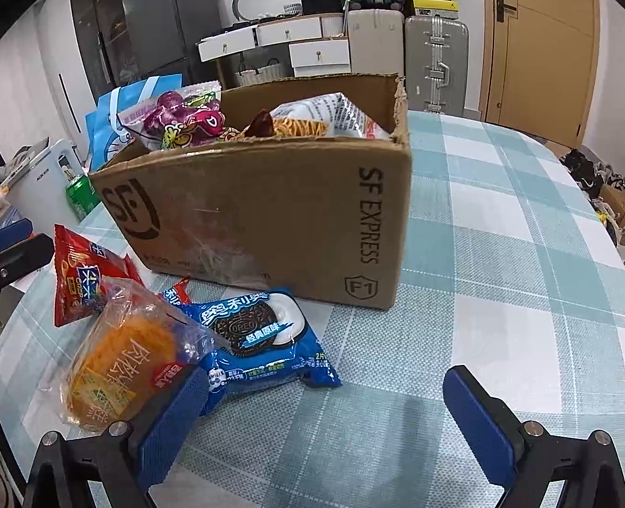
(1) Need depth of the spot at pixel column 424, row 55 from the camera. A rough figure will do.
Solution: 1202 mm
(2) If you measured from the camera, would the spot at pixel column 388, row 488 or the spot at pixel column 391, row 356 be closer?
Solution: the spot at pixel column 388, row 488
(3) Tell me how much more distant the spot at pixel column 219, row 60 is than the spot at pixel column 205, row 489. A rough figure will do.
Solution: 1566 mm
